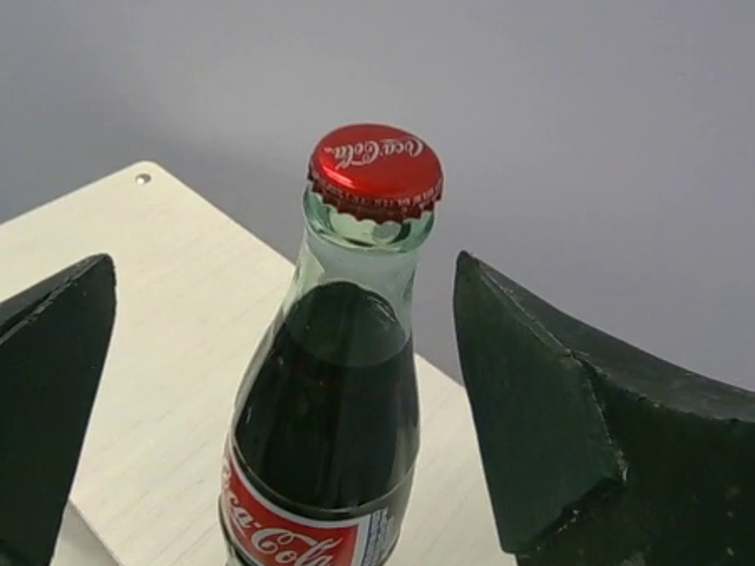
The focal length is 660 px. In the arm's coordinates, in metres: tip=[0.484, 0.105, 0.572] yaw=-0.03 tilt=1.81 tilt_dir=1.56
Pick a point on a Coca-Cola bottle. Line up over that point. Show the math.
Coca-Cola bottle: pixel (322, 439)
Where the gripper would land: (274, 333)
Error right in the image ≈ 0.013 m
Error up in the image ≈ -0.014 m
Image right, in the arm's axes = (cos(yaw), sin(yaw)) = (cos(-0.03), sin(-0.03)) = (1.000, -0.030)
Image up, in the arm's axes = (-sin(yaw), cos(yaw)) = (0.030, 1.000)
Move = error right * image right + error up * image up = 0.013 * (1.000, -0.030) + (-0.014) * (0.030, 1.000) = (0.013, -0.014) m
New position = tip + move = (0.484, 0.105) + (0.013, -0.014) = (0.497, 0.091) m
Length of the move = sqrt(0.013^2 + (-0.014)^2) = 0.019 m
Lined up before the move (within 0.02 m)? 0.019 < 0.02, so yes
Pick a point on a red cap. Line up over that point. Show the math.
Red cap: pixel (375, 171)
Where the gripper would land: (274, 333)
Error right in the image ≈ 0.017 m
Error up in the image ≈ -0.001 m
Image right, in the arm's axes = (cos(yaw), sin(yaw)) = (cos(-0.03), sin(-0.03)) = (1.000, -0.030)
Image up, in the arm's axes = (-sin(yaw), cos(yaw)) = (0.030, 1.000)
Move = error right * image right + error up * image up = 0.017 * (1.000, -0.030) + (-0.001) * (0.030, 1.000) = (0.017, -0.002) m
New position = tip + move = (0.484, 0.105) + (0.017, -0.002) = (0.501, 0.103) m
Length of the move = sqrt(0.017^2 + (-0.002)^2) = 0.017 m
Lined up before the move (within 0.02 m)? 0.017 < 0.02, so yes
